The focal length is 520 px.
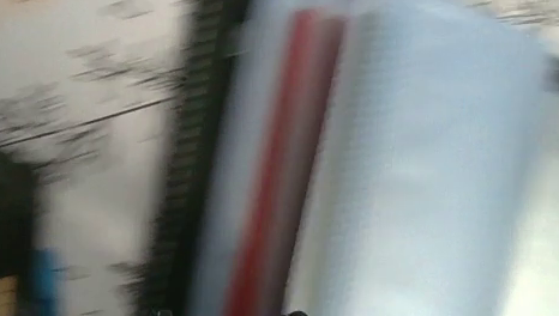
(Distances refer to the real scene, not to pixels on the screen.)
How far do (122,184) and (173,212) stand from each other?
0.01 m

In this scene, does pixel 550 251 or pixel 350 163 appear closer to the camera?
pixel 350 163

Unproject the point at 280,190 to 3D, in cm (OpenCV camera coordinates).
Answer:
(0.0, 0.7, 10.6)

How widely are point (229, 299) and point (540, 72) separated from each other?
0.270ft

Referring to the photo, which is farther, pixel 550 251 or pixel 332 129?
pixel 550 251

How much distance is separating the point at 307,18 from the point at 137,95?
0.126 feet

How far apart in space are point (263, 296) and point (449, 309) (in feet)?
0.13

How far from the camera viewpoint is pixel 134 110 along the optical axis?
0.11 m

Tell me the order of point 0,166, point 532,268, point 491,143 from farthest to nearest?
point 532,268
point 491,143
point 0,166

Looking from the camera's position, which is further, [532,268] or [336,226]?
[532,268]

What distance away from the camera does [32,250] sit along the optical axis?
98mm

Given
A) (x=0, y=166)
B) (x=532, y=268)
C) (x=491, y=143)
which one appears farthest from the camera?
(x=532, y=268)

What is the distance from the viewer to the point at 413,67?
0.347ft

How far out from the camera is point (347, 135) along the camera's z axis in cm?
10.6

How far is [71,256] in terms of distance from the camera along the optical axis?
10.3cm

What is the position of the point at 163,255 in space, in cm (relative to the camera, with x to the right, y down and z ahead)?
(-2.5, 2.1, 11.1)

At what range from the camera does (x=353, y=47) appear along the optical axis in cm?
10.6

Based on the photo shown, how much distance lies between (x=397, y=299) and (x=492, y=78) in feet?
0.16

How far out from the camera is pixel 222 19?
4.42 inches

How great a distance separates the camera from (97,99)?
102mm

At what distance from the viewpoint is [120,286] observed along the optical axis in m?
0.11

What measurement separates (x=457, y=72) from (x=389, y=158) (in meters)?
0.02

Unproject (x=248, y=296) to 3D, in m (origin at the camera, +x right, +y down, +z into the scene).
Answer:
(-0.006, 0.028, 0.105)
